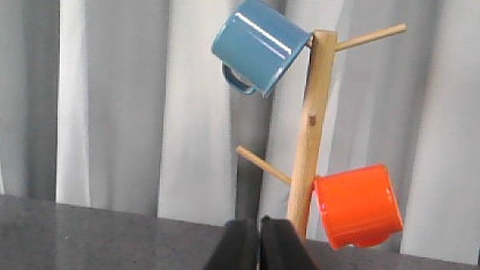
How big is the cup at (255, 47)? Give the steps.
Physical span ≈ 6.7 cm
Edges: (224, 25), (286, 70)
Span in the image = √((286 - 224)² + (70 - 25)²) = 77 px
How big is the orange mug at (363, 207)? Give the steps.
Physical span ≈ 6.9 cm
Edges: (321, 216), (397, 200)
Span in the image = √((397 - 321)² + (216 - 200)²) = 78 px
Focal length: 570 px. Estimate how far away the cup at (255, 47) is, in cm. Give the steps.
Depth = focal length · physical span / span in the image = 570 · 6.7 / 77 = 49.6 cm
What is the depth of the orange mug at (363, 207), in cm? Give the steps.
Depth = focal length · physical span / span in the image = 570 · 6.9 / 78 = 50.4 cm
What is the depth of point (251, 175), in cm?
73.0
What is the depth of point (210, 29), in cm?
65.4
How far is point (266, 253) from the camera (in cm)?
9.6
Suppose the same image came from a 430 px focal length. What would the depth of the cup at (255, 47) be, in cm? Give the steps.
Depth = focal length · physical span / span in the image = 430 · 6.7 / 77 = 37.4 cm
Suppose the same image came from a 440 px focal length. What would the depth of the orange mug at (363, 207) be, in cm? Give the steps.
Depth = focal length · physical span / span in the image = 440 · 6.9 / 78 = 38.9 cm
